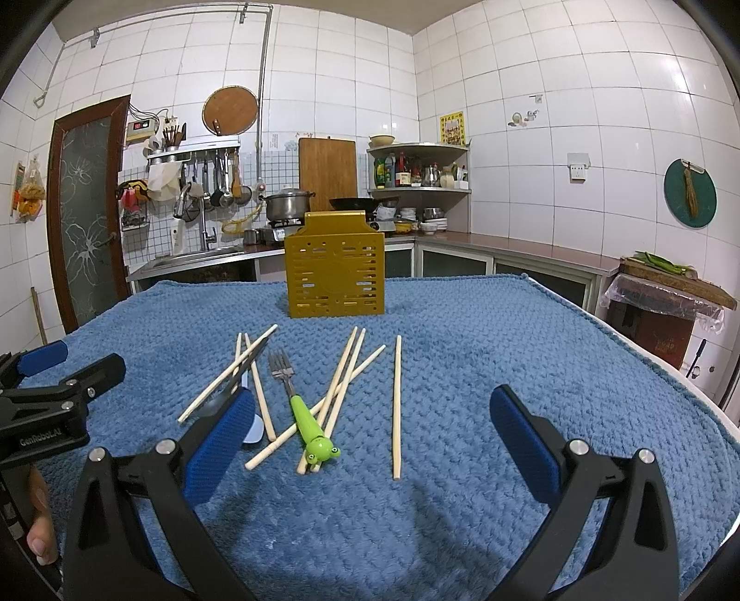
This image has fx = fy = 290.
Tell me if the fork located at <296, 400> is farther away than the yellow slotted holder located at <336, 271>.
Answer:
no
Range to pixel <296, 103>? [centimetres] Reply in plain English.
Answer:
The camera is separated from pixel <296, 103> by 155.5 cm.
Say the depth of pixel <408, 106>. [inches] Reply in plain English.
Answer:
Pixel <408, 106> lies at roughly 79.3 in from the camera.
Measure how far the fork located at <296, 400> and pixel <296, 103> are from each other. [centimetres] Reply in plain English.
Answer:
Taking depth into account, the fork located at <296, 400> and pixel <296, 103> are 202.1 cm apart.
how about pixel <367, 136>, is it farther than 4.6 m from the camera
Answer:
no
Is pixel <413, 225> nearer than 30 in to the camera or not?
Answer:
no
